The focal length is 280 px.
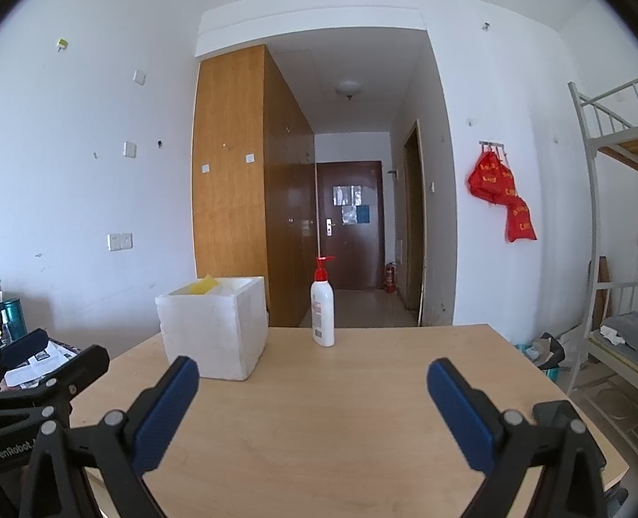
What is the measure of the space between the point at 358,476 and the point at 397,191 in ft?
12.41

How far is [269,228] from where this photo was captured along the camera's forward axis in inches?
75.78

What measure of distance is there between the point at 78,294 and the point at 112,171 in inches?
25.79

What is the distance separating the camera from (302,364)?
0.51 m

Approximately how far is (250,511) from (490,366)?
0.48 metres

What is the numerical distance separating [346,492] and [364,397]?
0.632 feet

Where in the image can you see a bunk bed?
(593,199)

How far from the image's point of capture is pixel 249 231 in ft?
6.09

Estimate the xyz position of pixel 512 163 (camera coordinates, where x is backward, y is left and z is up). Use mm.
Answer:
(-1445, -1317, 680)

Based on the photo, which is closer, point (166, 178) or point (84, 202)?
point (84, 202)

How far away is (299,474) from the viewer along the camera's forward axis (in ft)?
0.77

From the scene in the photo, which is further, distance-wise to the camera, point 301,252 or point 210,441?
point 301,252

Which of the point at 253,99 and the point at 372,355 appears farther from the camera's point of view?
the point at 253,99

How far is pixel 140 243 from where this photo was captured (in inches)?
52.65

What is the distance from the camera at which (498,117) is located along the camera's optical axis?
141.8cm

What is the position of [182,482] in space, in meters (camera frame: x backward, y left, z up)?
(-0.200, 0.152, -0.245)

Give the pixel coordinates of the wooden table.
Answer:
[334, 423]

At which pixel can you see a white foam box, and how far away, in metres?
[213, 328], 0.433 metres

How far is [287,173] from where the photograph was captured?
2.45 metres

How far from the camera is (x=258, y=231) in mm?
1851
